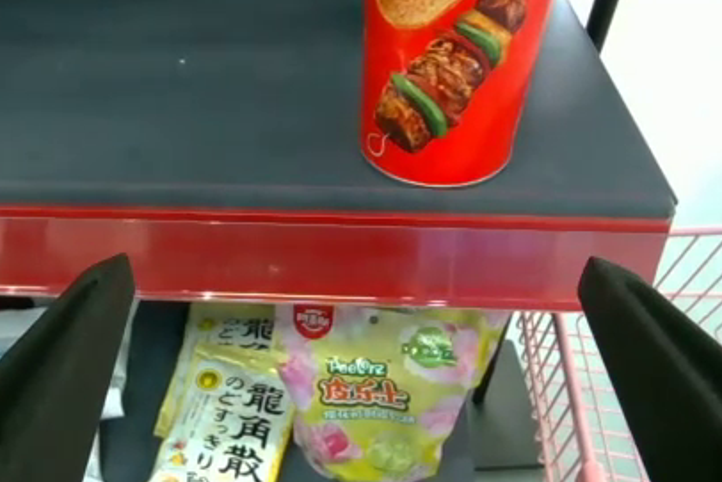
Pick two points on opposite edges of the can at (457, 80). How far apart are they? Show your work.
Actual span ≈ 5.9 cm
Edges: (363, 80), (529, 80)
Apparent span = 529 - 363 = 166 px
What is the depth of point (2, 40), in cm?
34.7
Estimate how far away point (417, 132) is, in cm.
21.7
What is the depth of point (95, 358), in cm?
10.5
